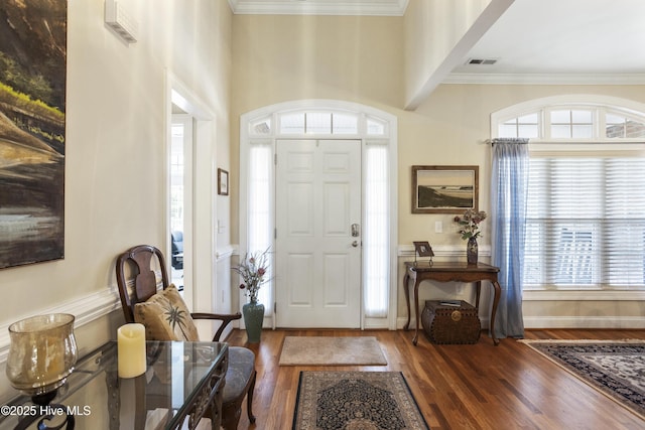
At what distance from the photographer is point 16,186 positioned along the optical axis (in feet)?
3.61

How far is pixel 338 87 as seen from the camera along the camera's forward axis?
3.78 metres

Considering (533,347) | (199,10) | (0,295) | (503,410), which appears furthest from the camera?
(533,347)

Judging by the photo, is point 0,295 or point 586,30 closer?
point 0,295

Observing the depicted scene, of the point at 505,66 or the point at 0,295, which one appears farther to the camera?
the point at 505,66

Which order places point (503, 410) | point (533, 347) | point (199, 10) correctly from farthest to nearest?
point (533, 347)
point (199, 10)
point (503, 410)

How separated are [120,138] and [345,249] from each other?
102 inches

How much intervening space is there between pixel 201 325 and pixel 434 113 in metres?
3.34

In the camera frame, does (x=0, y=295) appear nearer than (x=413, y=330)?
Yes

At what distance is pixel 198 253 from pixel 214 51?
6.28 feet

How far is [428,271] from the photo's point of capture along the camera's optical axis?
3.38 meters

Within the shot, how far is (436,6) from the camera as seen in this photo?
8.71 feet

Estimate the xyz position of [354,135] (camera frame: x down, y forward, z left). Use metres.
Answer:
(-0.91, 3.79, -0.36)

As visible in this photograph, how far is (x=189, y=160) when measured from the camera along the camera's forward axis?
121 inches

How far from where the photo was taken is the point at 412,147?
150 inches

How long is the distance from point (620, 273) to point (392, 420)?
3578mm

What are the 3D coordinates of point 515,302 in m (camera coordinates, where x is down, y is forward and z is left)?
(0.96, 3.63, -2.12)

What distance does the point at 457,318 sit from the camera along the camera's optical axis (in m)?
3.37

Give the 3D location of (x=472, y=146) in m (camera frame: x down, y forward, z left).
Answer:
(-0.79, 3.83, -1.73)

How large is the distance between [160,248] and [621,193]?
486 cm

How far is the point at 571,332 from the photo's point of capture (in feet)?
12.3

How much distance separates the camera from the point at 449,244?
3783 millimetres

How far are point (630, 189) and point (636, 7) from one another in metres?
2.06
